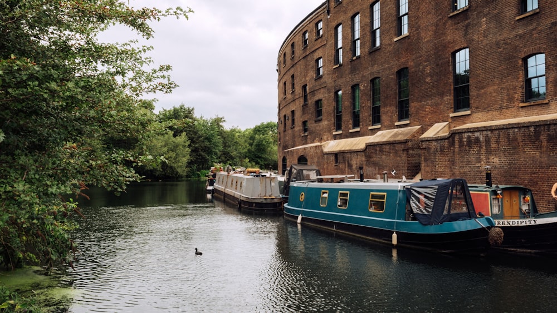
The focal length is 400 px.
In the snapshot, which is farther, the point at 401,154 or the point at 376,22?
the point at 376,22

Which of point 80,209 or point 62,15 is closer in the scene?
point 62,15

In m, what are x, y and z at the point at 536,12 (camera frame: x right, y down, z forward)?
(9.03, -5.04, 14.04)

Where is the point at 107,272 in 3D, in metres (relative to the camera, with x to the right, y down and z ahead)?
(-4.47, 3.04, 10.47)

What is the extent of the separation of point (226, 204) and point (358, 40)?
14.2 m

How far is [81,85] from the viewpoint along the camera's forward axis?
5164 millimetres

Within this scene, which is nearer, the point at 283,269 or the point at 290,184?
the point at 283,269

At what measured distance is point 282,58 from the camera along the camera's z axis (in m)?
38.9

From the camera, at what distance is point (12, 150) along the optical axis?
17.2 feet

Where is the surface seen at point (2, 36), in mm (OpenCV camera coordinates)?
(-3520, -1527, 5121)

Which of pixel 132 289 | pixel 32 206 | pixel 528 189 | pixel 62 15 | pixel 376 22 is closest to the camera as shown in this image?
pixel 32 206

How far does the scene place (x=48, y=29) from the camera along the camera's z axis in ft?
18.6

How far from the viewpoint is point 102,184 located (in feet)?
20.5

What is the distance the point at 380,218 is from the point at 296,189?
6.29m

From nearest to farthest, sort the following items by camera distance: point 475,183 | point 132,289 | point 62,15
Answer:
point 62,15 → point 132,289 → point 475,183

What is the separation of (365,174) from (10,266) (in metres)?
15.9

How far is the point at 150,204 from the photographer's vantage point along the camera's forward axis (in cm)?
2736

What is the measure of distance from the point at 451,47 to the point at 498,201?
797cm

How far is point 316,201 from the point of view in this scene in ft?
57.5

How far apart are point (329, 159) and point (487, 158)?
1133 centimetres

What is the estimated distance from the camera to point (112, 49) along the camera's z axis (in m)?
6.33

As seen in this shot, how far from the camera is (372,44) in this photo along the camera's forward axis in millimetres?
22703

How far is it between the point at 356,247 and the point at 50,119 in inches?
410
